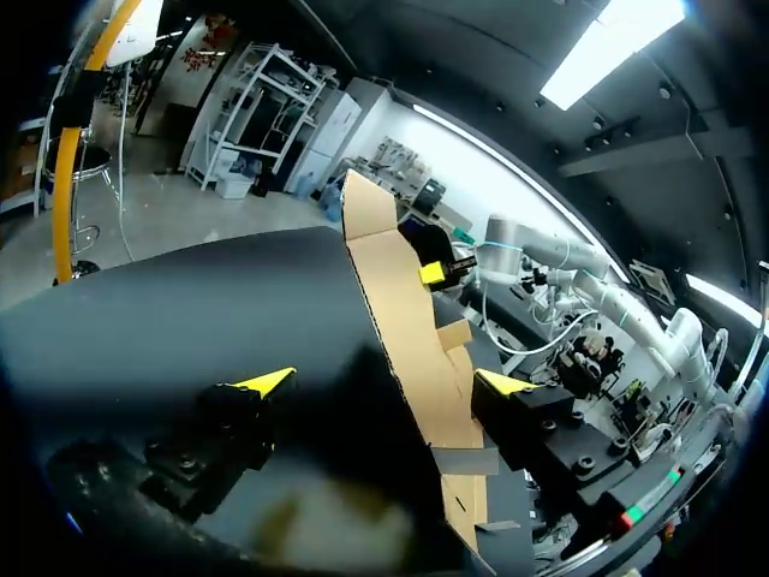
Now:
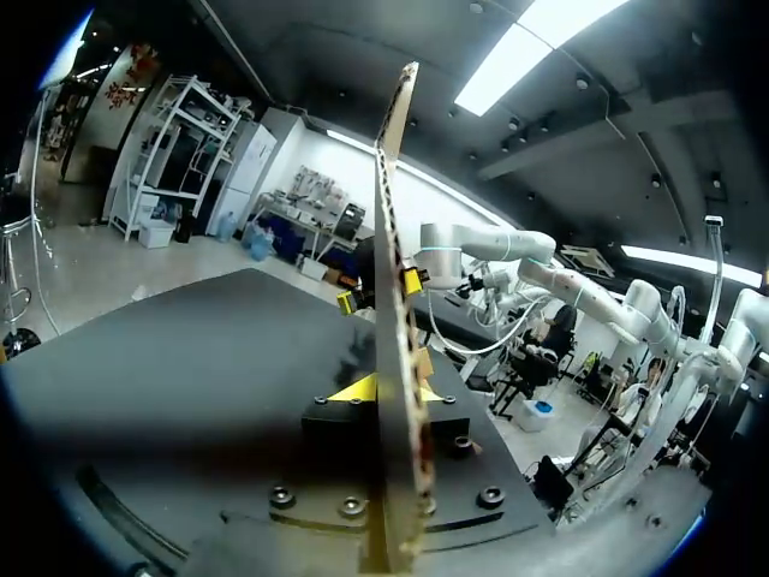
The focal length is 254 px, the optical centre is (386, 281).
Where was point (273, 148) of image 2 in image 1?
[358, 116]
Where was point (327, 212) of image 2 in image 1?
[407, 184]
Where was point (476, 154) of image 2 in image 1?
[560, 148]
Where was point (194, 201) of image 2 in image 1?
[274, 159]
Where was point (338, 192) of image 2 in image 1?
[420, 167]
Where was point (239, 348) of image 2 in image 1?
[306, 289]
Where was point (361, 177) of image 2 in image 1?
[445, 154]
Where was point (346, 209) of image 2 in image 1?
[427, 184]
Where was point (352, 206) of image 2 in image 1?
[433, 181]
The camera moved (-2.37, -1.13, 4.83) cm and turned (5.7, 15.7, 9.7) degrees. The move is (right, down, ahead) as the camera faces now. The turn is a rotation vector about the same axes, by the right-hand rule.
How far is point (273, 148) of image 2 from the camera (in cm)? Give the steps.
Match in image 1: (358, 116)
Lens distortion: too large to triangulate
Depth by eye: about 380.2 cm
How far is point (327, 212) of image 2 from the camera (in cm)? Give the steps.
Match in image 1: (407, 184)
Lens distortion: small
Without the rotation = (407, 184) rotated by (-5.7, -15.7, -9.7) degrees = (323, 214)
Parallax in x = 323 - 327 = -4 px, too small to triangulate
Depth by eye: about 470.7 cm
